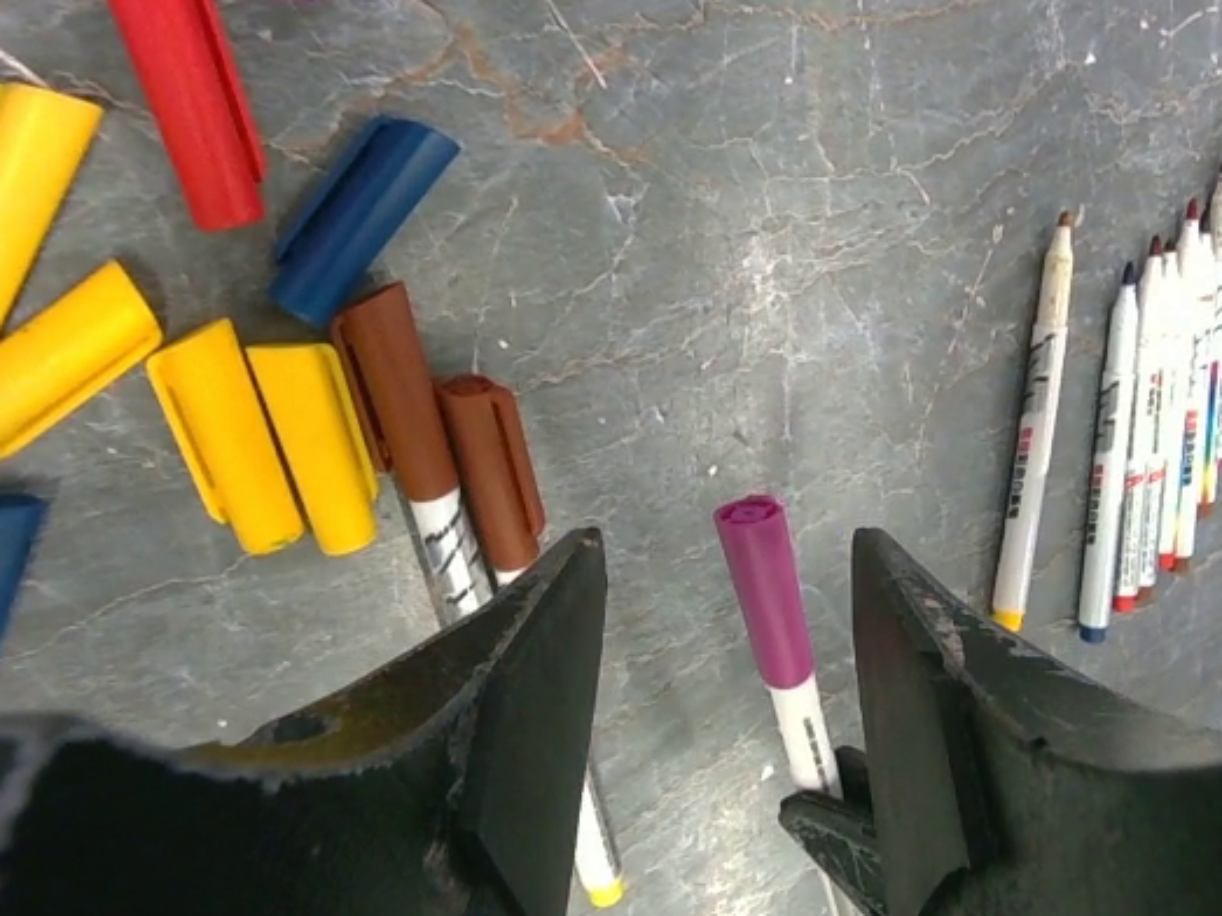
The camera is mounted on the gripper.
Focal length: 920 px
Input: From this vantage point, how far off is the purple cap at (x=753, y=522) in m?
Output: 0.155 meters
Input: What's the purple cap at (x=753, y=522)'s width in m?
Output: 0.011 meters
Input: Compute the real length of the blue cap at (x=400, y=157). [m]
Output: 0.040 meters
